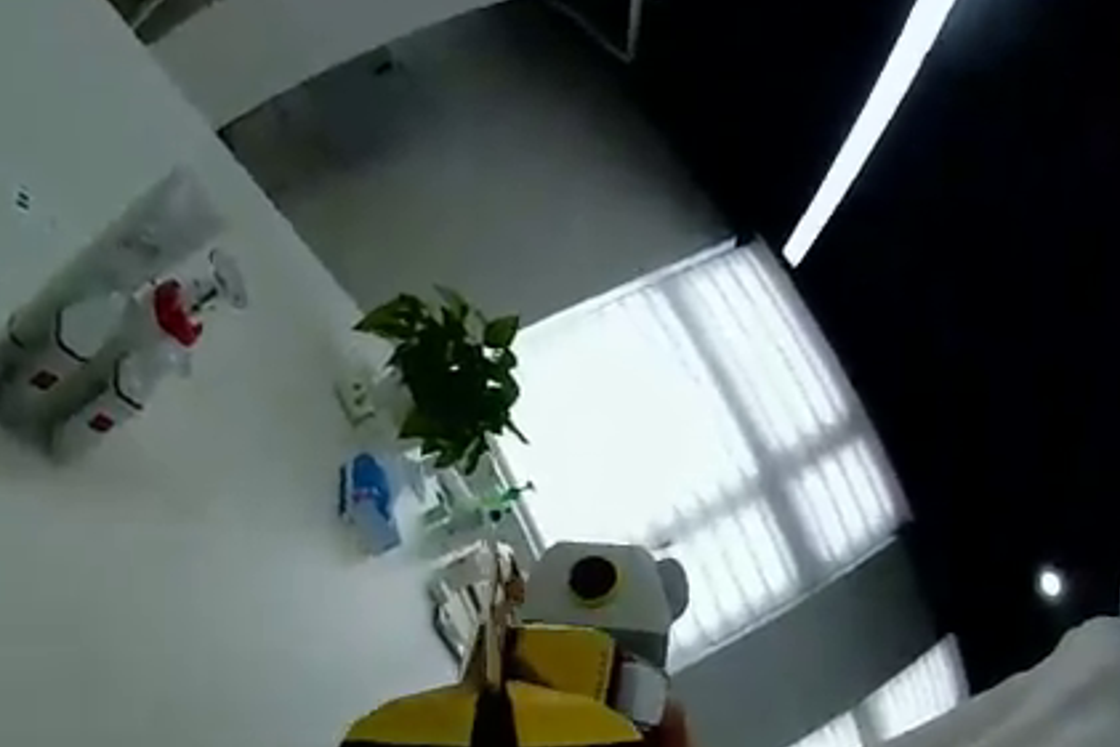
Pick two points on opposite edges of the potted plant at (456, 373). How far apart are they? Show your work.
True span ≈ 33.8 cm
Opposite edges: (430, 303), (486, 453)
Apparent span = √((486 - 430)² + (453 - 303)²) = 160 px
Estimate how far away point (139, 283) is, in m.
0.269
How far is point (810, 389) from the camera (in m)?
2.477
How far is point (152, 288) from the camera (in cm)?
29.0
